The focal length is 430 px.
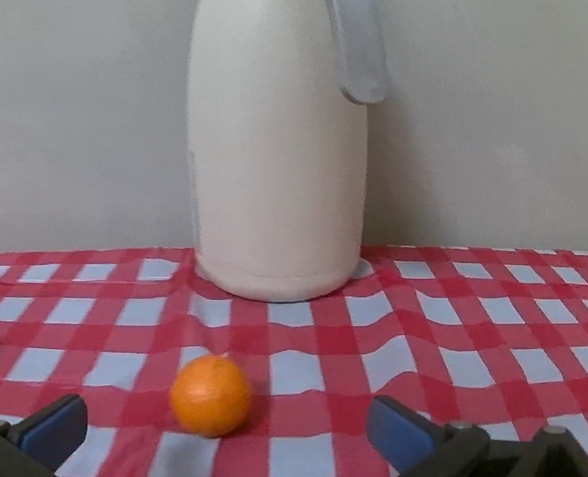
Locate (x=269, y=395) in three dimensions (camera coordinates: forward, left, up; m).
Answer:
(0.217, 0.012, -0.081)

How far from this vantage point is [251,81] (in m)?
0.24

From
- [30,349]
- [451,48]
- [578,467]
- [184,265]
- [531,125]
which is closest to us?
[578,467]

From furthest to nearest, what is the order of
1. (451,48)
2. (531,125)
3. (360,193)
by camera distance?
(531,125), (451,48), (360,193)

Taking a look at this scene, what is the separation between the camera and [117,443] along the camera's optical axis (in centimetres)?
17.7

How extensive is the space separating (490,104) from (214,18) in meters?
0.28

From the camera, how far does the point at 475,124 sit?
1.291 ft

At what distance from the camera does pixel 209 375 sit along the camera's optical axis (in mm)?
184

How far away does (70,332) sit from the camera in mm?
258

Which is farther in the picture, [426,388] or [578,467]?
[426,388]

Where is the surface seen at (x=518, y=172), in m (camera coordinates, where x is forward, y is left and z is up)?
(0.412, -0.237, 0.075)

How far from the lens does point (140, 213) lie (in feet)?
1.36

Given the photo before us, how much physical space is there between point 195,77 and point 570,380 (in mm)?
308

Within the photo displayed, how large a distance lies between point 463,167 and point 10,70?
1.508ft

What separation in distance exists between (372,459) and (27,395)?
0.620ft

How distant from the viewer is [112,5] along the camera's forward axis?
0.34m

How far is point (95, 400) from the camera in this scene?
20.3cm

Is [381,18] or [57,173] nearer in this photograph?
[381,18]

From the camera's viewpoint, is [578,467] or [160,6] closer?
[578,467]

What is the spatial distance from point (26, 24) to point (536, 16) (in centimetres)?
50.2

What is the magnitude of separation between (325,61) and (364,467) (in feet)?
0.71

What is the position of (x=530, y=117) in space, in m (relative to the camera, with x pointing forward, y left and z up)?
(0.391, -0.246, 0.130)

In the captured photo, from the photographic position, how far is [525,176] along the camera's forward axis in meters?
0.41
